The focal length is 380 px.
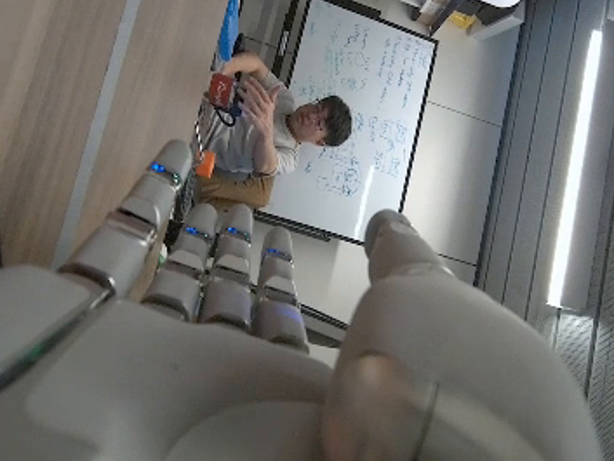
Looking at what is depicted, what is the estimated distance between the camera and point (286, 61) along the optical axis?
6.496ft

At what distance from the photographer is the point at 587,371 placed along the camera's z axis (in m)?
1.549

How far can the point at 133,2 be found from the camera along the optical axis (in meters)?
0.246

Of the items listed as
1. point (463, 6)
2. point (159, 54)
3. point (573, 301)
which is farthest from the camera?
point (463, 6)

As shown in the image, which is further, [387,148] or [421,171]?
[421,171]

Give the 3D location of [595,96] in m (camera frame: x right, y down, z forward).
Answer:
(1.271, -0.545, 1.715)

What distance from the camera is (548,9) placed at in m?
2.322

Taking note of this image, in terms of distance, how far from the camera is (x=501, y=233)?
220.8 centimetres

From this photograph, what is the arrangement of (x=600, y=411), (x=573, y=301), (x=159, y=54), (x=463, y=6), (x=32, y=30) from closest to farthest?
(x=32, y=30)
(x=159, y=54)
(x=600, y=411)
(x=573, y=301)
(x=463, y=6)

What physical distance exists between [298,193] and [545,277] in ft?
4.089

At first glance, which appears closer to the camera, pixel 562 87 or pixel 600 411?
pixel 600 411

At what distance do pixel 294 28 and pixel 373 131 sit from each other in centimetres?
63.5

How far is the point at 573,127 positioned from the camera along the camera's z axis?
5.752 feet

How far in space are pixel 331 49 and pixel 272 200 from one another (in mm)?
795

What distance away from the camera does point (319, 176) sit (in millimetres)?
1987

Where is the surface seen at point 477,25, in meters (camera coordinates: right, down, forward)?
(1.005, -1.119, 2.294)

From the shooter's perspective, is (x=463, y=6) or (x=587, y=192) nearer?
(x=587, y=192)

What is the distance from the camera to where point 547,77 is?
2.195 metres

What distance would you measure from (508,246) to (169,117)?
7.049ft

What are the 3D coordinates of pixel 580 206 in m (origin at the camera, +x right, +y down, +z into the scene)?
(1.166, -0.095, 1.659)

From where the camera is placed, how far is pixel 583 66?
6.361 feet

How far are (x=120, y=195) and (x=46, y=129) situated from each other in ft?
0.402

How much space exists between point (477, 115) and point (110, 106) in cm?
249.8
